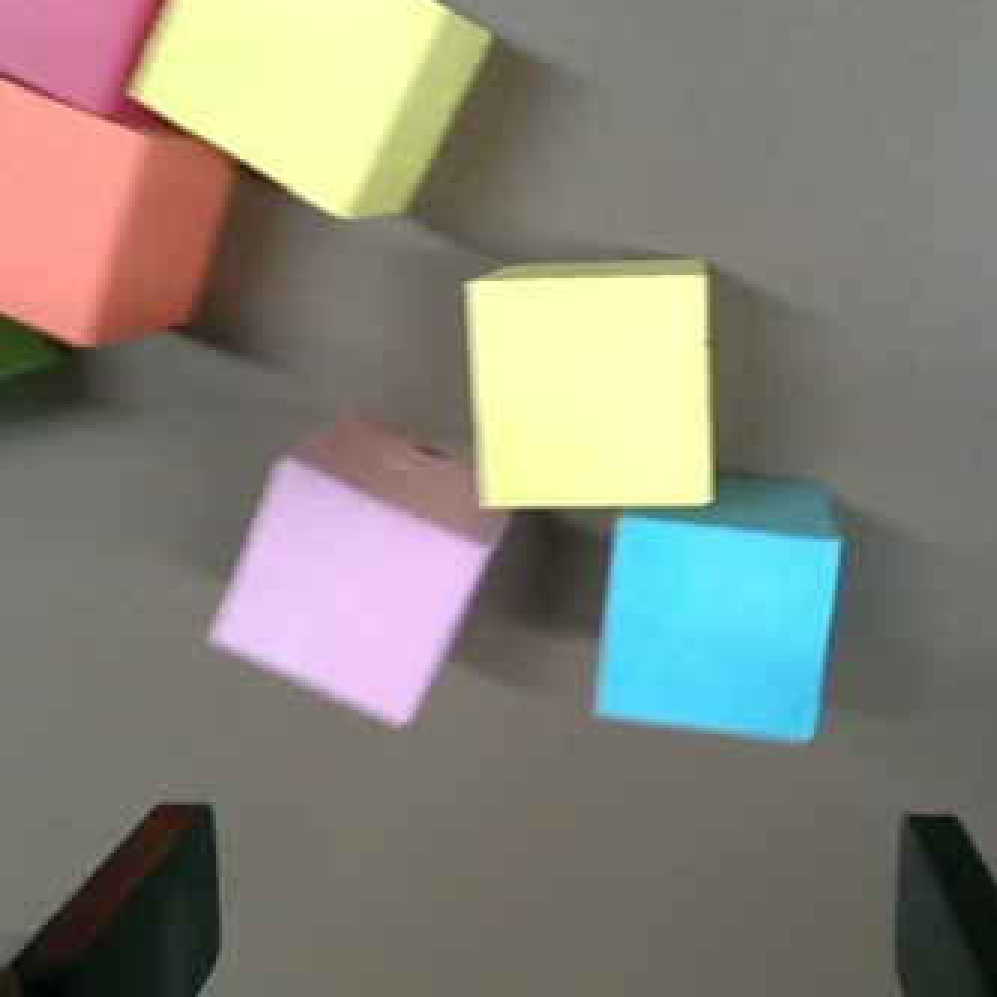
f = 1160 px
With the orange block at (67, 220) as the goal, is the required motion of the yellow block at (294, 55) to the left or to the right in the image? left
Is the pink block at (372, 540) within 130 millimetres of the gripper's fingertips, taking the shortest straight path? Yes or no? no
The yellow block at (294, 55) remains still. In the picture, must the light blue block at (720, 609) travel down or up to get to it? up
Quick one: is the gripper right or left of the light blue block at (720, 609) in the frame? left
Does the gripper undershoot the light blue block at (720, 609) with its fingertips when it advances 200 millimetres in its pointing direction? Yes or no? no
